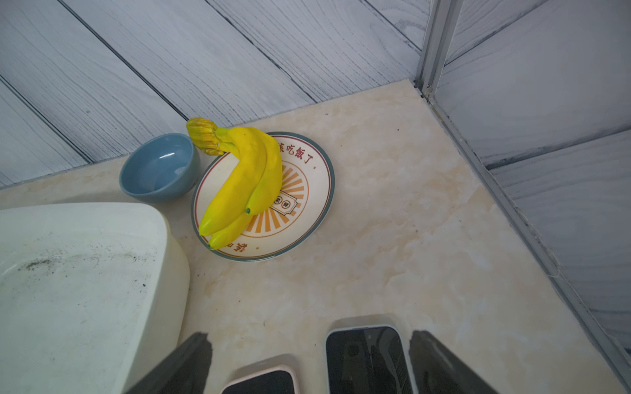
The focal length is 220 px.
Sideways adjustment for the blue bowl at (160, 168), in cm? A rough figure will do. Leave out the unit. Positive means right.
-26
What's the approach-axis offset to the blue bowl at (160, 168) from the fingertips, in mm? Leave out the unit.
293
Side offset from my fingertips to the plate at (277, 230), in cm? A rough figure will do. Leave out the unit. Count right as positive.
-4
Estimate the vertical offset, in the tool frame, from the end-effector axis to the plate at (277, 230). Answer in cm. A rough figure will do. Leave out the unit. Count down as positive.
6
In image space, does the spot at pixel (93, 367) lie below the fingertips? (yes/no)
Yes.
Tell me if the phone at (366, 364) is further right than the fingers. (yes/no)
Yes.
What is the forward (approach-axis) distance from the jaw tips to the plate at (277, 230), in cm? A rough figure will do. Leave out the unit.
17
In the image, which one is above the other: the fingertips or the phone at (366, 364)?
The fingertips.
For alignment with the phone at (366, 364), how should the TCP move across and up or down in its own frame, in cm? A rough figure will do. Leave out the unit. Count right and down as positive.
[5, 12]
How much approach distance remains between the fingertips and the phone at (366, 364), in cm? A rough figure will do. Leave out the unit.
6
